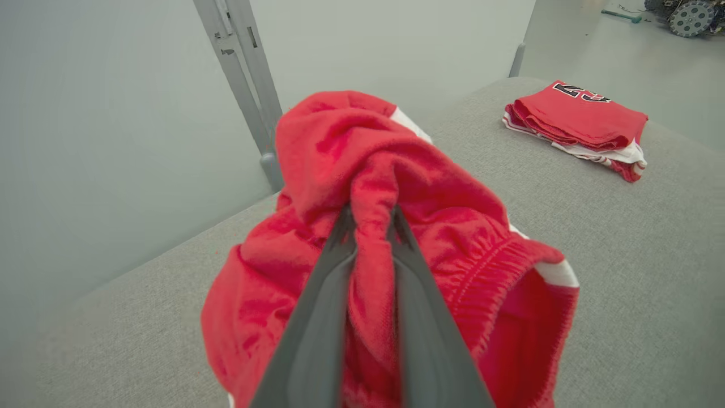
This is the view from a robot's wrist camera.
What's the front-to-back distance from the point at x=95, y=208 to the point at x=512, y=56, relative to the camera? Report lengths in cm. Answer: 52.6 centimetres
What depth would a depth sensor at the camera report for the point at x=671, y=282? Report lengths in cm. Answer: 27.3 centimetres
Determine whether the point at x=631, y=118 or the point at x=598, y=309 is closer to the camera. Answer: the point at x=598, y=309
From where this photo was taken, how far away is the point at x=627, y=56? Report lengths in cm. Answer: 160.5 centimetres
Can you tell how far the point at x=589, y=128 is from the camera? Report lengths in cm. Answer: 40.0 centimetres
